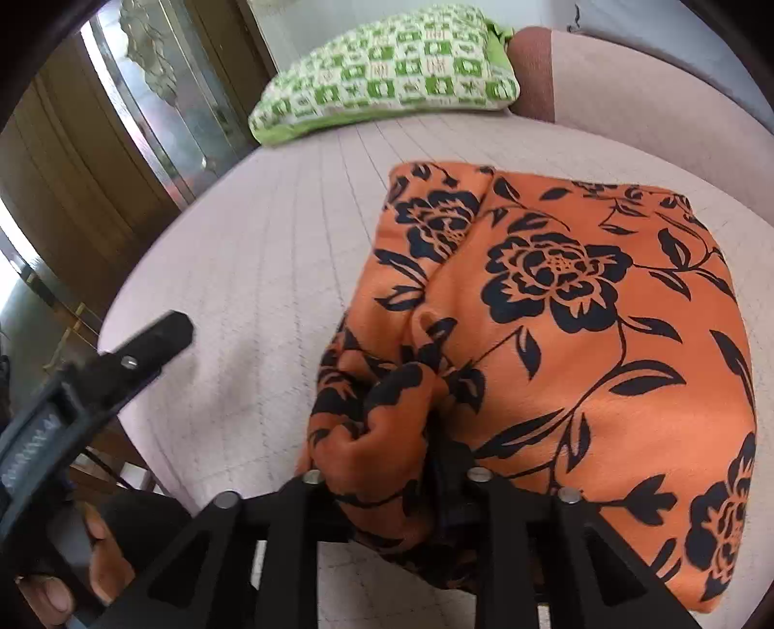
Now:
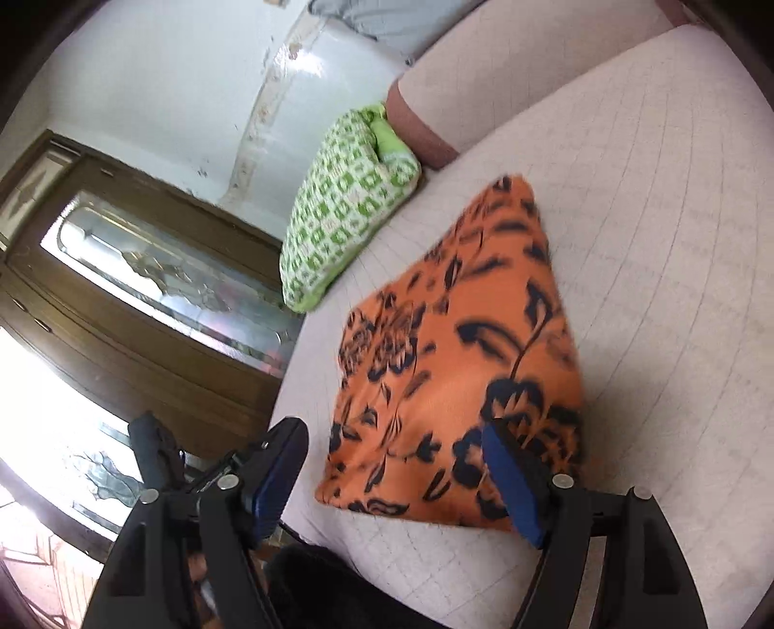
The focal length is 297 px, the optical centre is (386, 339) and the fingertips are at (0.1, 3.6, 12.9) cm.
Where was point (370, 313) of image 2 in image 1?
[467, 182]
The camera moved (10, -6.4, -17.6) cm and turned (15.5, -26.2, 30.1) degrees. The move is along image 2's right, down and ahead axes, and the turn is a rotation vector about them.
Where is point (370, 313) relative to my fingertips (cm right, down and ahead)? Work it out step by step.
Match in image 1: (467, 182)
Lens distortion: noticeable, but triangulation still works here
Corrected for the turn = (467, 182) rotated by (-15.5, 26.2, -30.1) degrees = (532, 198)
Parallax in x = 532 - 370 = 162 px
Pixels from centre = 532 - 386 = 146 px
Depth = (focal length · move right - pixels from centre · move ahead) / parallax = (297 · 10 - 146 · (-17.6)) / 162 = (2970 - (-2569.6)) / 162 = 5539.6 / 162 = 34.2 cm
Right of the camera = (x - centre x) · depth / focal length = (370 - 386) · 34.2 / 297 = -1.8 cm
Down from the camera = (y - centre y) · depth / focal length = (313 - 339) · 34.2 / 297 = -3.0 cm
Offset = (right, down, depth) - fingertips = (-1.8, -3.0, 34.2) - (0.1, 3.6, 12.9) = (-1.9, -6.6, 21.3) cm
Is that point where the fingertips would close? no
